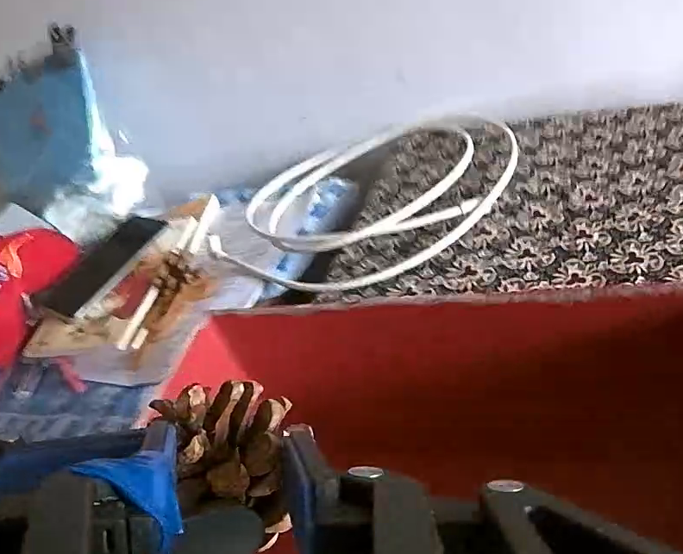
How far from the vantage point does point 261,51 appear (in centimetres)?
72.1

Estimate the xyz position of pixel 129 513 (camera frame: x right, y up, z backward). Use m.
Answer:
(-0.032, -0.037, -0.092)

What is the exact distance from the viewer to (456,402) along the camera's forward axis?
32.8 centimetres

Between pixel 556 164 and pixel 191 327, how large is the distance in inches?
14.61

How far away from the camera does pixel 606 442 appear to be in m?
0.306

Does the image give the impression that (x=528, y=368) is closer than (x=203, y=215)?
Yes

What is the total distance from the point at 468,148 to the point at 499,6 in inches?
6.07

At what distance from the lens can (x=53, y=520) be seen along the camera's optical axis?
7.1 cm

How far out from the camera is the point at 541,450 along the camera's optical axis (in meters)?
0.330

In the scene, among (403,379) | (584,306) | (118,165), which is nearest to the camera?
(584,306)

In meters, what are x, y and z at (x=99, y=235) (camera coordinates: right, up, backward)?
(-0.316, 0.056, -0.802)

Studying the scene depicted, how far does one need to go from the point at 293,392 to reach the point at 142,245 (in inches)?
14.89

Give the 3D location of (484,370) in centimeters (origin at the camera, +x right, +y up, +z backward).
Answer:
(7.0, -4.5, -30.6)

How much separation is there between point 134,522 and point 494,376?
239 millimetres

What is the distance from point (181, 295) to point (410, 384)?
0.351 metres

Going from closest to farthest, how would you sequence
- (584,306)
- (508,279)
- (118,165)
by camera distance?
(584,306) → (508,279) → (118,165)

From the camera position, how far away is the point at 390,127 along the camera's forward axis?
737mm

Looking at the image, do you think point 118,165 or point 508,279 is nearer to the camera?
point 508,279

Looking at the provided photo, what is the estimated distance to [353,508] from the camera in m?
0.095

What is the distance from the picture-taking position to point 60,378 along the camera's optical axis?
0.605 meters

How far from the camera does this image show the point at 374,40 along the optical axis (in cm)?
66.9

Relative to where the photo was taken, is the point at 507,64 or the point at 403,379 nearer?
the point at 403,379

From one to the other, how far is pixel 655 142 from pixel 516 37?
0.178 meters
